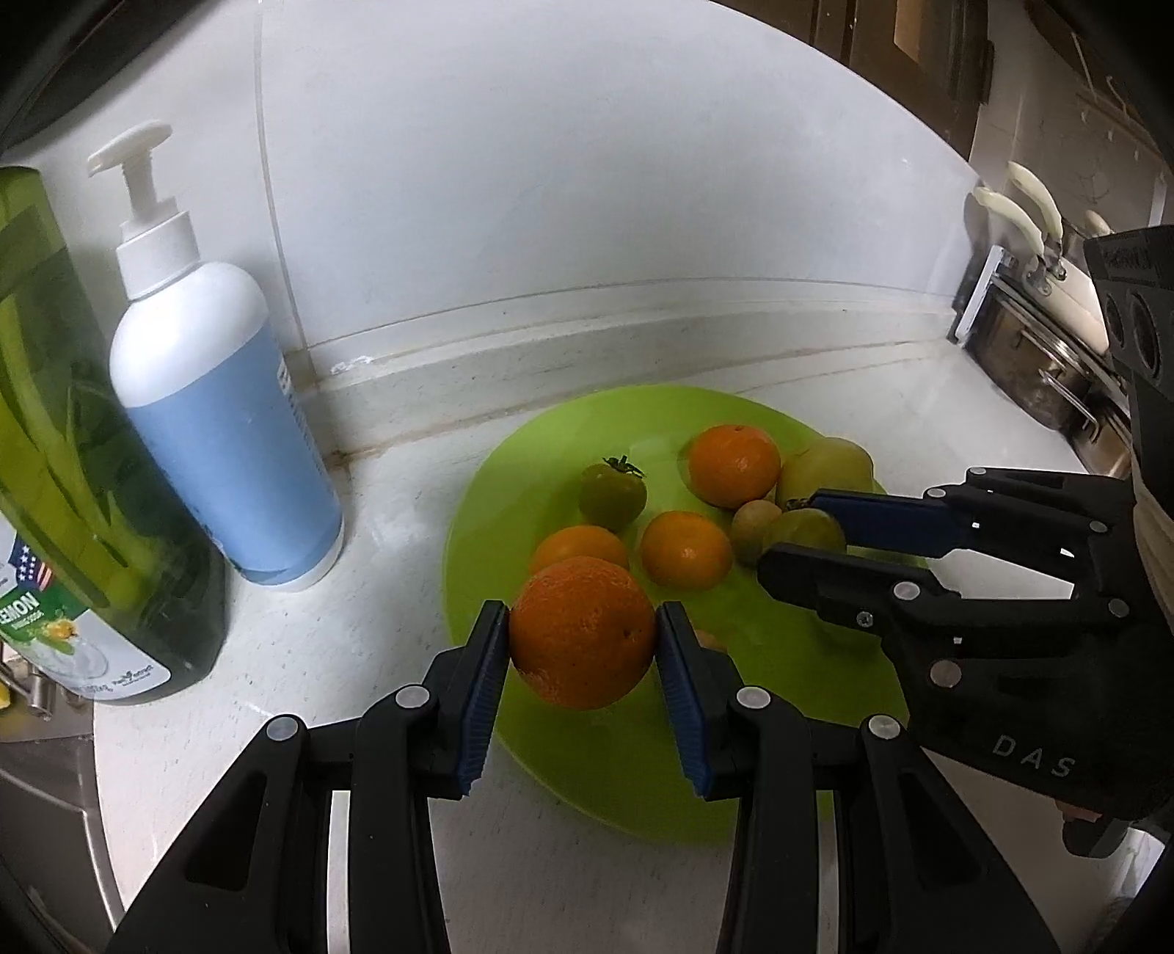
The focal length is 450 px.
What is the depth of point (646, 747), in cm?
13.1
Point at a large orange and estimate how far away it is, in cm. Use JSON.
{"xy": [580, 617], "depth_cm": 10.2}
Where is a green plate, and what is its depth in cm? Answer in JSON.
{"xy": [613, 763], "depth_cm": 12.4}
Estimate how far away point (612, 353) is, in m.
0.257
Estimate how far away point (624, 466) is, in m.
0.187
